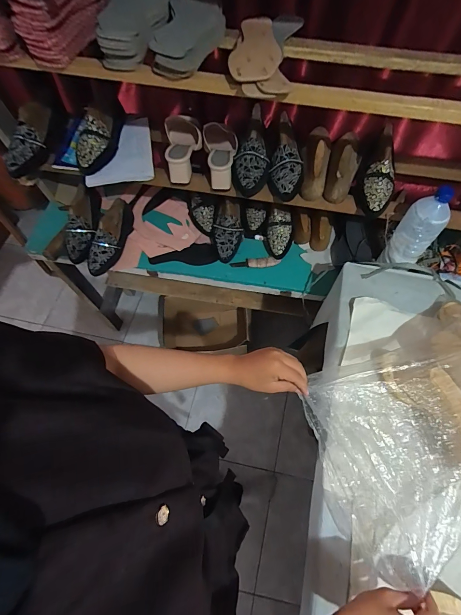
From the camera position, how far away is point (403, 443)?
0.43 metres

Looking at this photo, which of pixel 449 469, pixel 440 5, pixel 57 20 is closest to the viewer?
pixel 449 469

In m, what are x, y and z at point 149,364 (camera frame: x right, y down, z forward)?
(-0.118, 0.089, 0.464)

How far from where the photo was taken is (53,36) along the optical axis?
0.54m

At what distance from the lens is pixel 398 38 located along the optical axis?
0.69m

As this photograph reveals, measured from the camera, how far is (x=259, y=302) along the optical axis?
132.7 cm

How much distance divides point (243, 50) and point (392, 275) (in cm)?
53.7

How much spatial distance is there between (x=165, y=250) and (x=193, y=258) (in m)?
0.09

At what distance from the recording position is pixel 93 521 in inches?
8.00

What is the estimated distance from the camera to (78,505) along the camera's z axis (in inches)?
8.19

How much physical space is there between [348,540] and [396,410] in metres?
0.24

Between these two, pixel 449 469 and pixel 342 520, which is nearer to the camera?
pixel 449 469

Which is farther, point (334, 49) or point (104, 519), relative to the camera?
point (334, 49)

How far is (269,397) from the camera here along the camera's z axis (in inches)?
52.23

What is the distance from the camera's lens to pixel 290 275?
0.91 m

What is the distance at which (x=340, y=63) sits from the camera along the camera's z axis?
636mm

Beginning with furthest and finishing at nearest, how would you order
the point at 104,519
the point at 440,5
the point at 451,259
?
the point at 451,259 → the point at 440,5 → the point at 104,519

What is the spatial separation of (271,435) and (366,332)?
826 mm

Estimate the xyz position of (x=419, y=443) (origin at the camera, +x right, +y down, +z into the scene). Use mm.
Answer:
(286, 205, 428)

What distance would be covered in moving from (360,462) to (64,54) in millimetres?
805

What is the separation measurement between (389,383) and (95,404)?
420 mm

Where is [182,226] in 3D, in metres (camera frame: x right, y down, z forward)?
(-0.142, -0.243, 0.990)

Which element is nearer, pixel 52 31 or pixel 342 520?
pixel 342 520
